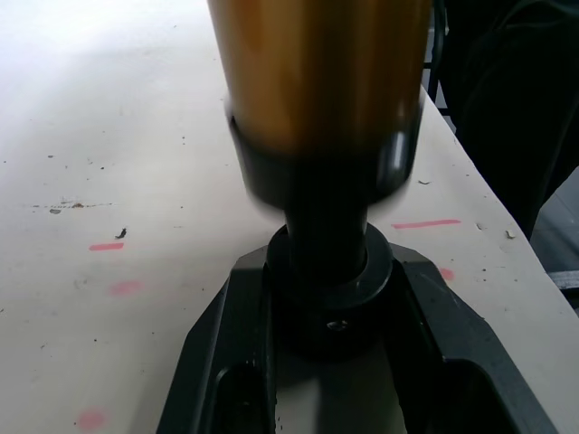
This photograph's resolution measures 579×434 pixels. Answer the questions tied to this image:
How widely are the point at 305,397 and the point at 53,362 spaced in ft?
0.211

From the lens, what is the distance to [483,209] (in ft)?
0.403

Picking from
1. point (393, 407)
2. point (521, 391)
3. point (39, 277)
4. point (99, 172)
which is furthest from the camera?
point (99, 172)

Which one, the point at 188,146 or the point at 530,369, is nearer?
the point at 530,369

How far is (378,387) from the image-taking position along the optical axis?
0.083m

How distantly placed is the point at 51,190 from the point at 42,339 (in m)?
0.065

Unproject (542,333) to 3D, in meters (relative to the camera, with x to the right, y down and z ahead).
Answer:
(0.065, 0.030, 0.090)

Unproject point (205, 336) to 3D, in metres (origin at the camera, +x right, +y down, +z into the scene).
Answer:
(-0.015, 0.022, 0.064)

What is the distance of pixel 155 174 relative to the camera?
5.40 inches

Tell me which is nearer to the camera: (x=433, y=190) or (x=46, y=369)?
(x=46, y=369)

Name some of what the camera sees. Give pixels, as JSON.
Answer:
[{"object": "bronze barrel", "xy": [316, 81]}]

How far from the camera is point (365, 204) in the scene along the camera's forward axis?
0.061 meters

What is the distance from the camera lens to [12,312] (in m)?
0.099

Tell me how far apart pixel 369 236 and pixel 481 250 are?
0.051m

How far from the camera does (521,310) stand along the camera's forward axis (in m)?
0.095

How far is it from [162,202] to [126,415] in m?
0.069

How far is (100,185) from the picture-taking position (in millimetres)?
135

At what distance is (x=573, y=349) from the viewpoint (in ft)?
0.285
